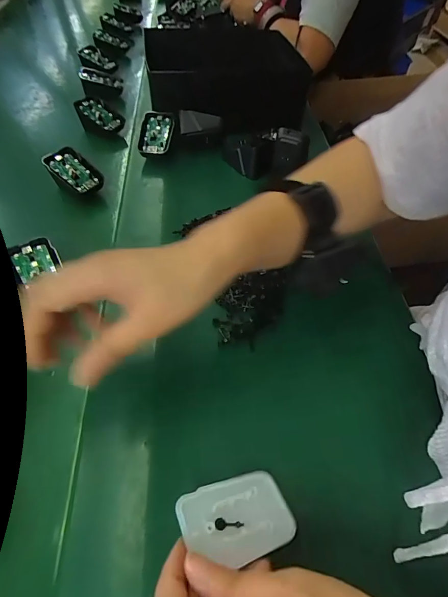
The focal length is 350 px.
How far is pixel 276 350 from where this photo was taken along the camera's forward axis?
317 mm

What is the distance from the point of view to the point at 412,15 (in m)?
1.105

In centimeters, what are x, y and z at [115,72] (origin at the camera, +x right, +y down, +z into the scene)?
(-19.3, -40.0, 61.2)

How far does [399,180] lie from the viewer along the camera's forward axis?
0.266m

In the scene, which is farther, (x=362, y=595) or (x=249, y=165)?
(x=249, y=165)

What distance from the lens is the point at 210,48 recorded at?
599 millimetres

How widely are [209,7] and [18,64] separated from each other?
576 millimetres

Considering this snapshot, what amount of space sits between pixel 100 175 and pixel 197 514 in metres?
0.375

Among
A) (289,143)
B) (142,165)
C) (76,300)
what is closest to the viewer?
(76,300)

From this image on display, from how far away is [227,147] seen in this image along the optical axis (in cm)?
47.9

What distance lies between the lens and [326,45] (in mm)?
666

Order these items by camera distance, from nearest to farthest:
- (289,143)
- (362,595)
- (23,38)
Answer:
(362,595) < (289,143) < (23,38)

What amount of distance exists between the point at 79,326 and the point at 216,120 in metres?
0.358

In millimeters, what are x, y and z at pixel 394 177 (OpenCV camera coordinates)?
(131, -93, 267)

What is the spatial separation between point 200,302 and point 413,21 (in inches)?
56.41

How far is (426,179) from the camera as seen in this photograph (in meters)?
0.255

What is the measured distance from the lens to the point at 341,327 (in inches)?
12.53

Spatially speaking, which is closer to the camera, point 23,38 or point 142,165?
point 142,165

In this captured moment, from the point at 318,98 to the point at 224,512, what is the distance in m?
0.922

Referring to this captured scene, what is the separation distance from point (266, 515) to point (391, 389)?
152 mm

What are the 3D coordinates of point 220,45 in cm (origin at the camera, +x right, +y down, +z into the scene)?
(-0.6, -43.8, 59.8)

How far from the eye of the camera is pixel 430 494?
16.5 centimetres

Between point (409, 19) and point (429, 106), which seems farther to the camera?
point (409, 19)
